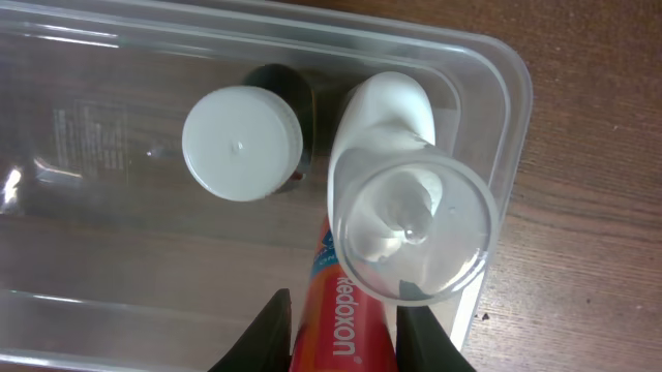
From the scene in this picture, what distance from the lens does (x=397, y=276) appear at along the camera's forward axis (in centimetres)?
6.8

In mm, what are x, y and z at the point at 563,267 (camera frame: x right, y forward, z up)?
(157, 222, -55)

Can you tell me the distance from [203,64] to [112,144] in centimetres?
7.6

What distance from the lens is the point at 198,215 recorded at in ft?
0.71

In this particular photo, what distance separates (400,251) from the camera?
6.9 centimetres

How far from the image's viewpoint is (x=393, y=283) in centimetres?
6.8

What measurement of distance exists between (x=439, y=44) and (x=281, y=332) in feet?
0.57

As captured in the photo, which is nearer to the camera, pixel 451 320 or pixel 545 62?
pixel 545 62

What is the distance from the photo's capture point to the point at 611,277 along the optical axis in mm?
224

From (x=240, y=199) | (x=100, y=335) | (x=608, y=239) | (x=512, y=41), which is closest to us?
(x=240, y=199)

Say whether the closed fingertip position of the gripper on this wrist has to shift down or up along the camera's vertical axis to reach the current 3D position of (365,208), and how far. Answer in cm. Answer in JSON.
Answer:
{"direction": "up", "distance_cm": 3.0}

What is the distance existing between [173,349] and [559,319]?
277mm

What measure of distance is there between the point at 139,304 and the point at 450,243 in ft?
0.79

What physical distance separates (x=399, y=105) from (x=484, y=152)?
130mm

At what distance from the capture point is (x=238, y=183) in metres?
0.09

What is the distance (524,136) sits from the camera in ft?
0.66

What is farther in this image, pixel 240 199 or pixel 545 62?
pixel 545 62

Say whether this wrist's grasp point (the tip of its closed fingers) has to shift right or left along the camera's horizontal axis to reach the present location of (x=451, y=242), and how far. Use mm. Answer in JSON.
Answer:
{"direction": "right", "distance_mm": 25}

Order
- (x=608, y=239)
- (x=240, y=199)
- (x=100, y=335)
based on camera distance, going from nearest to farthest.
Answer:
(x=240, y=199), (x=608, y=239), (x=100, y=335)

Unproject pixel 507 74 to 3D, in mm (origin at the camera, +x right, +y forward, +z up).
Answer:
(103, 191, 63)

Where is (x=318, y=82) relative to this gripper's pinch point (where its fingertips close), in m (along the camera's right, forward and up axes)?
(-0.006, 0.098, 0.094)

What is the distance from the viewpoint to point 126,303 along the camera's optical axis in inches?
9.19

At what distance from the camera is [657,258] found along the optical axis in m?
0.22

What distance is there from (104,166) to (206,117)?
0.537ft

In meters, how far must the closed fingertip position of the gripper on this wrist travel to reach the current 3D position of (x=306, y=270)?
0.13

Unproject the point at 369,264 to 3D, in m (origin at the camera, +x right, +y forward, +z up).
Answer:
(0.008, 0.068, -0.016)

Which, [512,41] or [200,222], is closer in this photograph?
[512,41]
